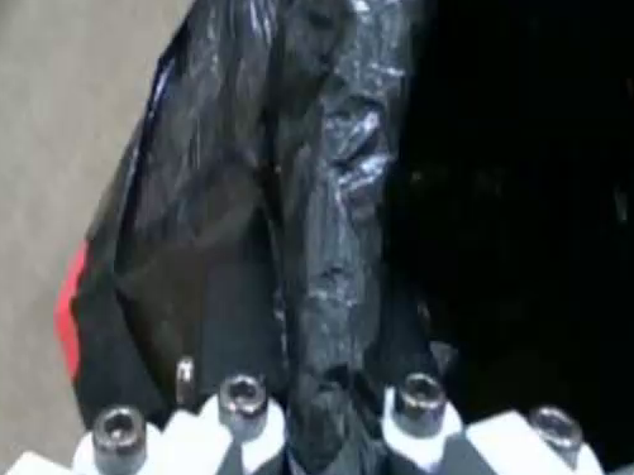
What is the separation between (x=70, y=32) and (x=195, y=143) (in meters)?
0.533

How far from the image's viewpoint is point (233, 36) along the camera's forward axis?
0.428 ft

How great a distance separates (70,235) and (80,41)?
174mm

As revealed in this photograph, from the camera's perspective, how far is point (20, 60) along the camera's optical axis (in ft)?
1.866

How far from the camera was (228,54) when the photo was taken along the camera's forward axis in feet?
0.426

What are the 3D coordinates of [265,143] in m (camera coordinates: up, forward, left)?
(0.013, 0.118, 0.010)

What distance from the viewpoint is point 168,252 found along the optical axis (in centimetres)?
13.3

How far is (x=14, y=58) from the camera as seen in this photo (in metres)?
0.567

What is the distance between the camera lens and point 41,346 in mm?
461

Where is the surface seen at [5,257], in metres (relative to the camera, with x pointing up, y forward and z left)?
(-0.012, 0.485, 0.258)

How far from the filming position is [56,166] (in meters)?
0.530

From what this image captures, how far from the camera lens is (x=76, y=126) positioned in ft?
1.813

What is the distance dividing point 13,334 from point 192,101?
39.5 cm

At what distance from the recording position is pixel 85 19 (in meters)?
0.608

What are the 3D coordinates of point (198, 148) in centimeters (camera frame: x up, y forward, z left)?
(1.4, 13.1, 2.6)
